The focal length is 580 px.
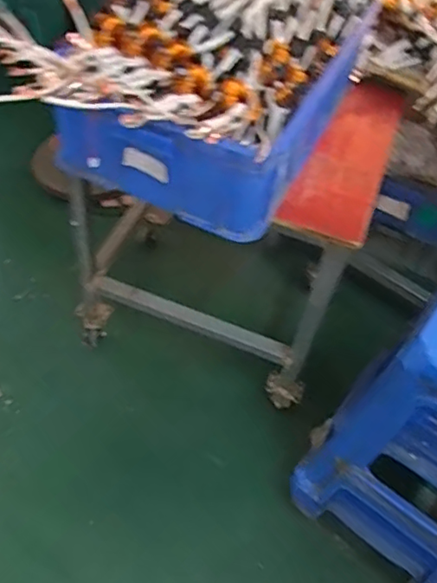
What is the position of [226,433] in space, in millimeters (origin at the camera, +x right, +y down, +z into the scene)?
(20, 388, 1614)

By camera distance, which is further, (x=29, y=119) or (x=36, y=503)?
(x=29, y=119)

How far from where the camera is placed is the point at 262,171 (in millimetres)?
879

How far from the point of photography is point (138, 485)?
1.484 m

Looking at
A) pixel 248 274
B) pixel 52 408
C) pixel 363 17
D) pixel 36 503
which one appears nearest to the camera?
pixel 363 17

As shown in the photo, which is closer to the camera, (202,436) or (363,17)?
(363,17)

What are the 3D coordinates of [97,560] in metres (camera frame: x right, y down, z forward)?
(-0.276, 0.610, 1.341)

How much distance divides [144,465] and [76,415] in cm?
23.5

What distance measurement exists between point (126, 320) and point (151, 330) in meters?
0.089

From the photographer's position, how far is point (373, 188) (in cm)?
111.4

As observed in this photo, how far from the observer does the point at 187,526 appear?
1.425 m

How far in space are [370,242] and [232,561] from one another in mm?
1158

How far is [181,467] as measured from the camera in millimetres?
1553

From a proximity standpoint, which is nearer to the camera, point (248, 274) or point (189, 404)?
point (189, 404)

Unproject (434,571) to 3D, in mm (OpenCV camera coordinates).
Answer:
(439, 567, 1233)

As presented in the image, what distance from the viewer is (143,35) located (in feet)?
2.973

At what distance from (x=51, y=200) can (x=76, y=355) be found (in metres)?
0.618

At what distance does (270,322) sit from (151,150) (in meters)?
1.091

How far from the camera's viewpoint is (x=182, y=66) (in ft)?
3.022

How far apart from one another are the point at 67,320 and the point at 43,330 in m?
0.080

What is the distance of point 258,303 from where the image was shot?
6.376 ft

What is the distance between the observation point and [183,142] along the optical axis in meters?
0.897

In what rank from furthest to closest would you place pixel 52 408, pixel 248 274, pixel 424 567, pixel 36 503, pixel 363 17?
pixel 248 274 > pixel 52 408 > pixel 36 503 > pixel 424 567 > pixel 363 17
